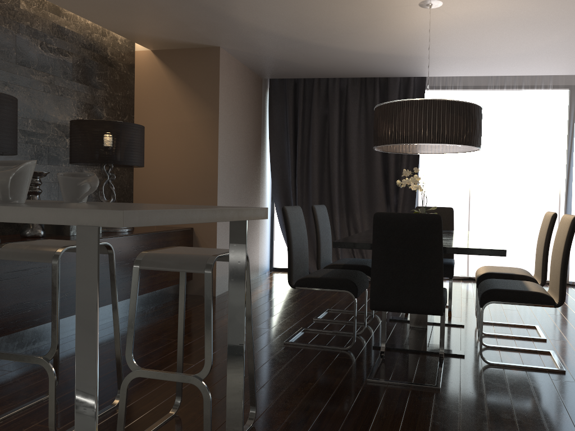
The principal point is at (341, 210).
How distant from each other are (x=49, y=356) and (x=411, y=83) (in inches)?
201

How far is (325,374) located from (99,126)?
2753 millimetres

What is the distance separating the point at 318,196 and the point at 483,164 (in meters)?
2.13

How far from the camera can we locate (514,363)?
3.17 meters

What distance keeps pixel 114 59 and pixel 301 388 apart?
3.83 metres

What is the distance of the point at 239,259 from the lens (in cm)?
176

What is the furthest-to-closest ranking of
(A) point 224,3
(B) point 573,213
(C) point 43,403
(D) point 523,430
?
(B) point 573,213 → (A) point 224,3 → (C) point 43,403 → (D) point 523,430

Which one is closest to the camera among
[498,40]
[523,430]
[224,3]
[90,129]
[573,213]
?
[523,430]

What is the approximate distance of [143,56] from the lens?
5.11 meters

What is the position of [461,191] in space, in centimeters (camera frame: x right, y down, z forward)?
(154, -24, 632)

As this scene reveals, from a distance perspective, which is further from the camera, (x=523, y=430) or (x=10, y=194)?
(x=523, y=430)

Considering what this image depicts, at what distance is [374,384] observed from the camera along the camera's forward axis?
2754 mm

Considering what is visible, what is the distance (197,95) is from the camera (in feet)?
16.3

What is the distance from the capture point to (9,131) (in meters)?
3.06

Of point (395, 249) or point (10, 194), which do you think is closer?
point (10, 194)

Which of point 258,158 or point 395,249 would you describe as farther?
point 258,158

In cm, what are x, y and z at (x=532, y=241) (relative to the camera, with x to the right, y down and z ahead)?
(240, 38, 621)

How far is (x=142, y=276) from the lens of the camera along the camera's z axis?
4.25m

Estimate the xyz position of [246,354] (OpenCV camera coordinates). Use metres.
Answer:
(-0.62, 0.94, 3.22)

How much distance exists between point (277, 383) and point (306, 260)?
116 centimetres

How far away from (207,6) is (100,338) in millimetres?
2610

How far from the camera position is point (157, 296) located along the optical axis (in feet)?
14.9

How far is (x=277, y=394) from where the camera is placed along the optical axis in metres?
2.58
